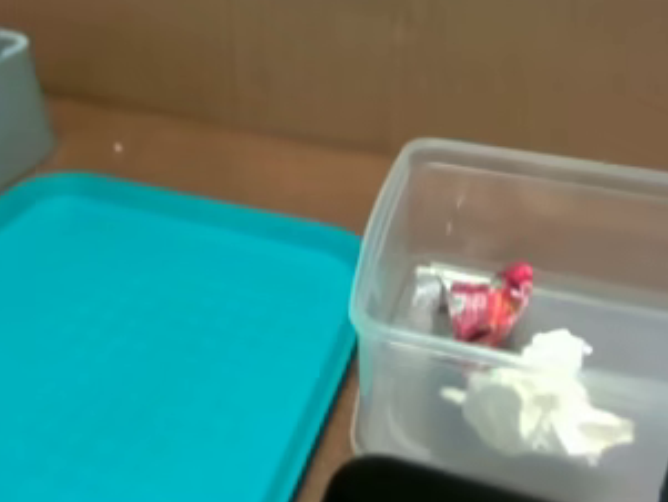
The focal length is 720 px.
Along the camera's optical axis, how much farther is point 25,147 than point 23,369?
7.0 inches
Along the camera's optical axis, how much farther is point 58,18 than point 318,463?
11.6 inches
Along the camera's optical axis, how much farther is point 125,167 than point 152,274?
4.8 inches
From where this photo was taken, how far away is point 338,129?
26.2 inches
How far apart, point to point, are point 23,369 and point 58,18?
15.8 inches
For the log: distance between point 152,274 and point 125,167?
6.3 inches
